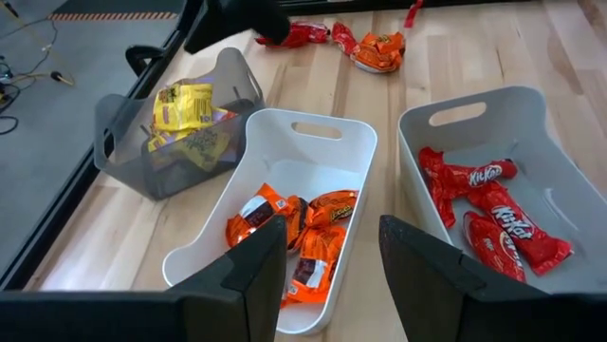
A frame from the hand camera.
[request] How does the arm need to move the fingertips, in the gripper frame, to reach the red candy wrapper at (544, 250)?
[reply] Measured from the fingertips in the gripper frame, the red candy wrapper at (544, 250) lies 194 millimetres to the right, 95 millimetres down and 127 millimetres forward.
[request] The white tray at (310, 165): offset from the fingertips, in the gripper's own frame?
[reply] The fingertips will meet the white tray at (310, 165) after a gripper-frame move of 6 millimetres to the left, 62 millimetres down and 255 millimetres forward.
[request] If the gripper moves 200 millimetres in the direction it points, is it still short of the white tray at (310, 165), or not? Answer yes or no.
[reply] yes
